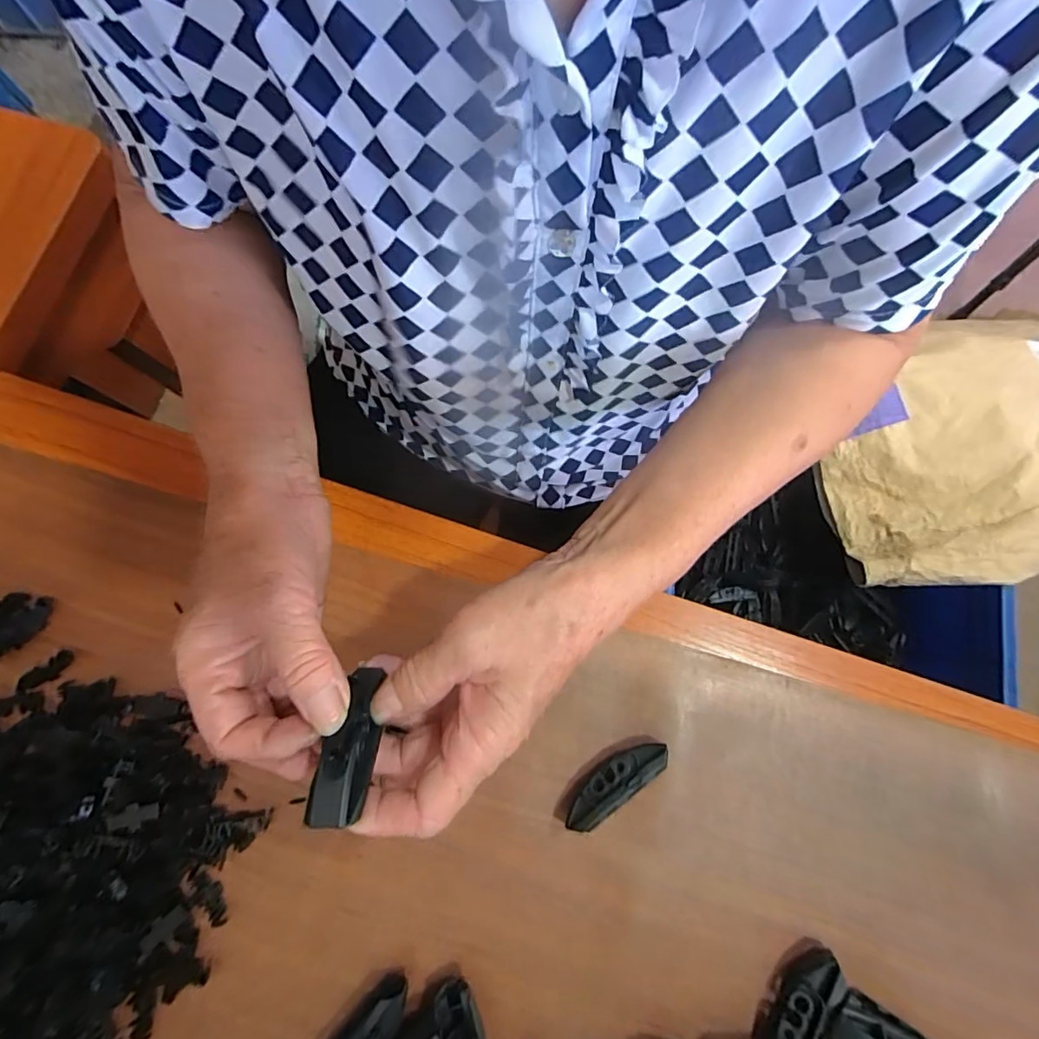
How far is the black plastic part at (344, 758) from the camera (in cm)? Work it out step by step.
Endpoints: (370, 666), (327, 829)
True size ~ 7.0 cm
Size in the image = sqrt((370 - 327)**2 + (829 - 666)**2) = 169 px
Focal length ~ 530 px
Distance = focal length * true size / size in the image = 530 * 7.0 / 169 = 22.0 cm
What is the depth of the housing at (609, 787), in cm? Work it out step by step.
Endpoints: (564, 826), (664, 743)
True size ~ 7.6 cm
Size in the image = sqrt((664 - 564)**2 + (826 - 743)**2) = 130 px
Distance = focal length * true size / size in the image = 530 * 7.6 / 130 = 31.0 cm
